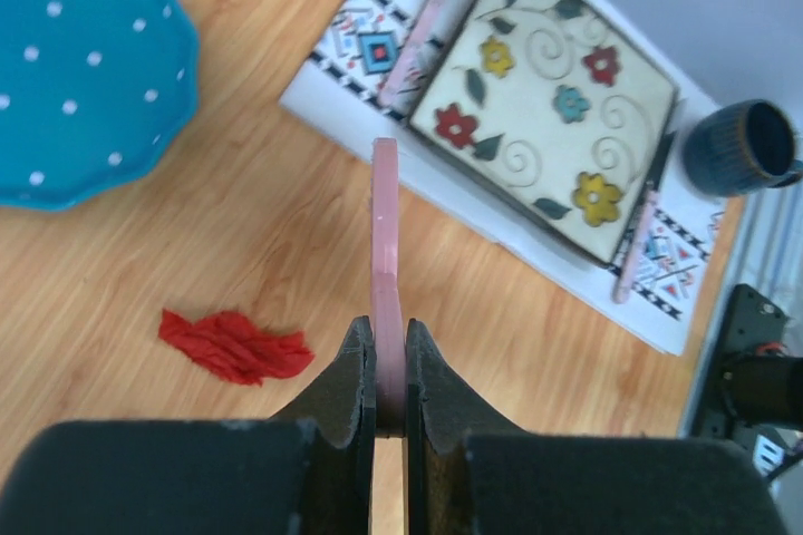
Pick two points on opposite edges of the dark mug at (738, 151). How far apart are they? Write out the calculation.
Physical span ≈ 8.1 cm
Opposite edges: (728, 106), (747, 191)
Apparent span = √((747 - 728)² + (191 - 106)²) = 87 px
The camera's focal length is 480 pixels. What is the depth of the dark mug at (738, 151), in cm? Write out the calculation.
Distance from the camera = focal length · physical span / apparent span = 480 · 8.1 / 87 = 44.7 cm
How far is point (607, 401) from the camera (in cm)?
40.8
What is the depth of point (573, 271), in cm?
41.1
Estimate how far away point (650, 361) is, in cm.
42.9
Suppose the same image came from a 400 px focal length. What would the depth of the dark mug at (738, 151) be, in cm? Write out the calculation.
Distance from the camera = focal length · physical span / apparent span = 400 · 8.1 / 87 = 37.2 cm
